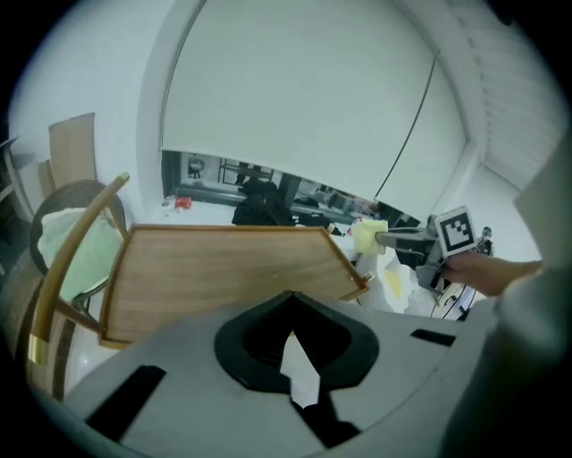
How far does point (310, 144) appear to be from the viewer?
753mm

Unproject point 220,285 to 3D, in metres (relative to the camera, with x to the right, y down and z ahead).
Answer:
(-0.140, 0.123, 0.250)

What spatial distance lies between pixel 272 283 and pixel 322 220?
35.75 inches

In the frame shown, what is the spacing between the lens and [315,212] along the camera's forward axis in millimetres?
1277

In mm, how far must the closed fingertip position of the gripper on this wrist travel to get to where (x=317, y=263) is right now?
300

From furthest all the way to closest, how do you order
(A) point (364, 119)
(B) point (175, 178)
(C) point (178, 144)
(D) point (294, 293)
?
(B) point (175, 178)
(A) point (364, 119)
(C) point (178, 144)
(D) point (294, 293)

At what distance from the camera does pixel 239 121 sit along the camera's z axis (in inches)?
23.15

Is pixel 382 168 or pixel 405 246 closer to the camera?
pixel 405 246

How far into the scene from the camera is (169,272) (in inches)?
8.69

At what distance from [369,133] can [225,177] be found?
1.64 meters

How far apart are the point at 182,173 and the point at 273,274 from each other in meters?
1.18

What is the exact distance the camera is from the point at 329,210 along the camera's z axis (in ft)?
5.00

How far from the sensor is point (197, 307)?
20.0 cm

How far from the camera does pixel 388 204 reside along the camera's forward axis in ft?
4.17

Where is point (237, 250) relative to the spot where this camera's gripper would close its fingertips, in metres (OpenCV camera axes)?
(-0.137, 0.009, 0.221)

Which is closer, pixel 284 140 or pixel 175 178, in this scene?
pixel 284 140

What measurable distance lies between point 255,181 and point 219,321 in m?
1.19

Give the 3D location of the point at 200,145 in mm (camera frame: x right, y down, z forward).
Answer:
(-485, -454, 608)

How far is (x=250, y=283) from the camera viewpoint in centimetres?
28.1

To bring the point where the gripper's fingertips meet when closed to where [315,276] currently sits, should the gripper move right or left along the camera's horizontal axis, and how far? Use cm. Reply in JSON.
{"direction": "right", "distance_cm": 6.9}

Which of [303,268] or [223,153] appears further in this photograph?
[223,153]

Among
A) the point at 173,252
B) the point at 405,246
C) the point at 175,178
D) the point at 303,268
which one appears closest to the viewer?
the point at 405,246

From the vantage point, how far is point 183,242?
28.4cm

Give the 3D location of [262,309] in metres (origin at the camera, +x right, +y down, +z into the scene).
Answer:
(-0.016, 0.051, 0.075)

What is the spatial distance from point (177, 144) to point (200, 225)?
2.130ft

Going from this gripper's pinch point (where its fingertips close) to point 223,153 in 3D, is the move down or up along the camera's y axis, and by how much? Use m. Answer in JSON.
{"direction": "up", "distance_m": 0.471}

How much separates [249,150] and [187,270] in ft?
2.30
